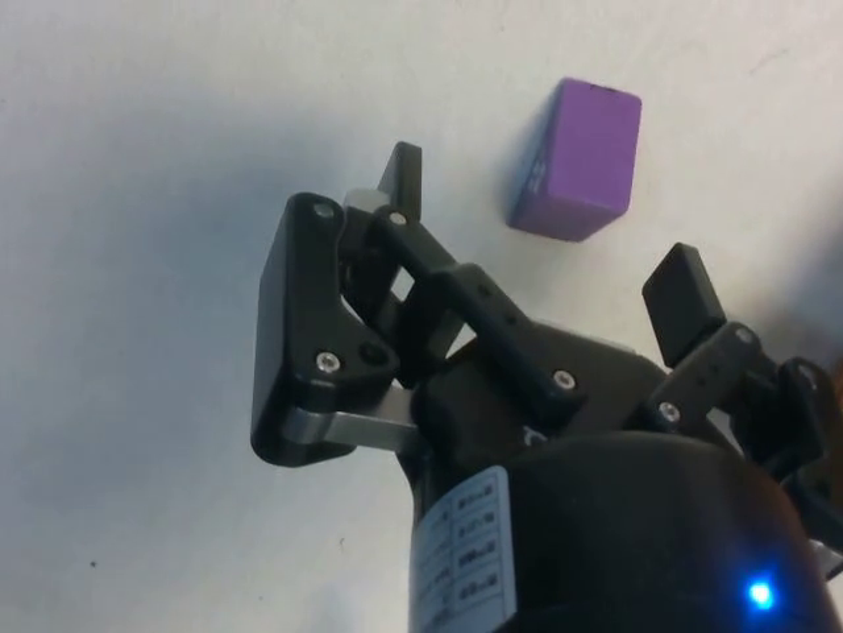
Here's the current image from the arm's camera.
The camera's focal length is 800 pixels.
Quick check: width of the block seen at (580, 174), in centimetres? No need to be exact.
Around 3 centimetres
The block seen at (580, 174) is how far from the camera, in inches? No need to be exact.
Around 10 inches
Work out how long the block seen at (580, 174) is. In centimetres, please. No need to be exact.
Around 6 centimetres
